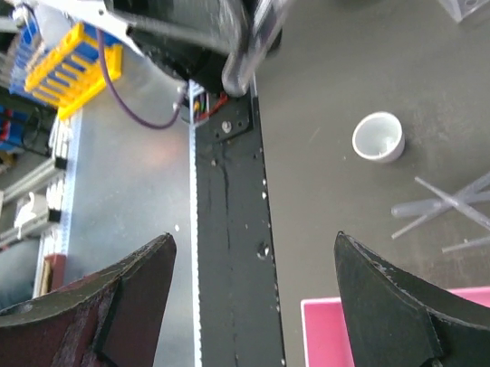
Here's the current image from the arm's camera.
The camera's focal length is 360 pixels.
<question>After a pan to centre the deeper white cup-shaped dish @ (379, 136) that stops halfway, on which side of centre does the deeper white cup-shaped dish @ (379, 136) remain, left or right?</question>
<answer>right</answer>
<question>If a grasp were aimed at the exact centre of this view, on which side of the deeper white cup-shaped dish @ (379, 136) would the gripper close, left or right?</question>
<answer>left</answer>
